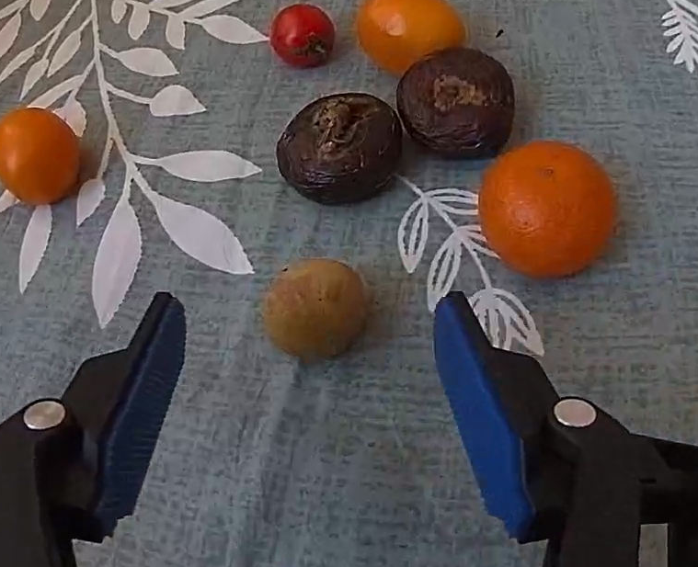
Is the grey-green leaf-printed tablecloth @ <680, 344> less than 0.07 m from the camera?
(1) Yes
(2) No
(2) No
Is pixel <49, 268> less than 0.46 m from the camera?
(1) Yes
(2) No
(1) Yes
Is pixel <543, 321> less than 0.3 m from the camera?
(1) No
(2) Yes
(2) Yes
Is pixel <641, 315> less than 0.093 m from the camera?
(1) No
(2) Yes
(1) No
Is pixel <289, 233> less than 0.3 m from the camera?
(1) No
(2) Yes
(2) Yes
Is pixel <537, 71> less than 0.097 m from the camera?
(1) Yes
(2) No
(2) No
